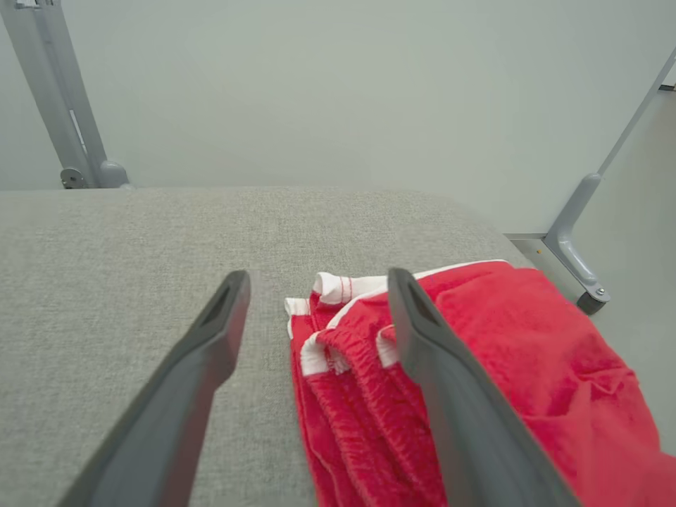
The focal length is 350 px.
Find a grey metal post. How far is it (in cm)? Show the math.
Pixel: (82, 143)
Opposite edges: (35, 101), (83, 84)
Size in pixels = √((83 - 35)² + (101 - 84)²) = 51 px
Actual size ≈ 7.8 cm
Depth = focal length × actual size / size in pixels = 350 × 7.8 / 51 = 53.5 cm
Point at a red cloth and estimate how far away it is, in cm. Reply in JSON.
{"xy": [564, 379], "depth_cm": 14.5}
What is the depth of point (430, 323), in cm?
8.4
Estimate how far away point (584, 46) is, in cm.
52.8
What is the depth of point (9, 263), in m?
0.22
